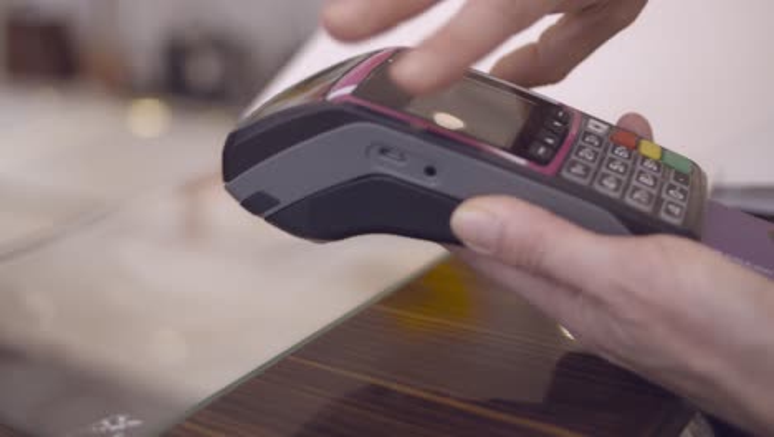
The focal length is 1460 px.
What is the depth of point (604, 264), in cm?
46.5
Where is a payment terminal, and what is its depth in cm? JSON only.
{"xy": [445, 159], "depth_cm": 48.6}
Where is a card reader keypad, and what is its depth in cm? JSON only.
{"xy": [630, 171], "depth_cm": 52.2}
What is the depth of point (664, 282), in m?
0.461
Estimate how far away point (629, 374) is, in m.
0.496
